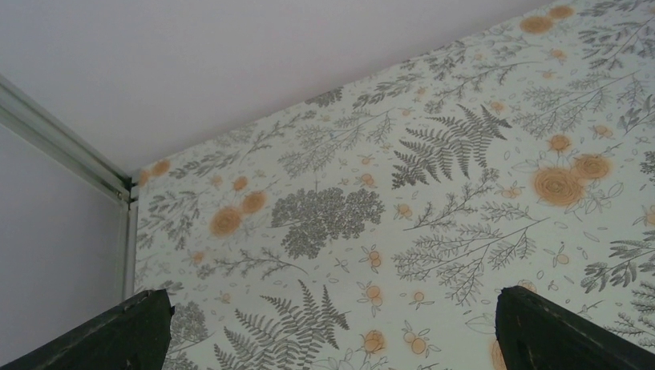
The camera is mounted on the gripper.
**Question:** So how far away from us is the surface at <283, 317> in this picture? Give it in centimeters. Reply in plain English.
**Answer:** Depth: 34.1 cm.

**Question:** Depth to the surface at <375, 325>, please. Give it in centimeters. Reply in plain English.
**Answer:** The depth is 31.7 cm.

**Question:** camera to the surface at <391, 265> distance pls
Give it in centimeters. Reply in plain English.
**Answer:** Looks like 34.4 cm.

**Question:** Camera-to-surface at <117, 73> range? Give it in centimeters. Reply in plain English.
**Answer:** 40.8 cm.

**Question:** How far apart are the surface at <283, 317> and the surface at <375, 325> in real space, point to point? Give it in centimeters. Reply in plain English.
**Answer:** Straight line: 9.0 cm.

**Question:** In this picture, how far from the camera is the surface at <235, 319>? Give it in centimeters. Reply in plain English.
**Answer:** Looks like 35.2 cm.

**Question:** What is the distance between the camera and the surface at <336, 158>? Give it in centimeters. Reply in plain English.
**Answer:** 43.4 cm, roughly.

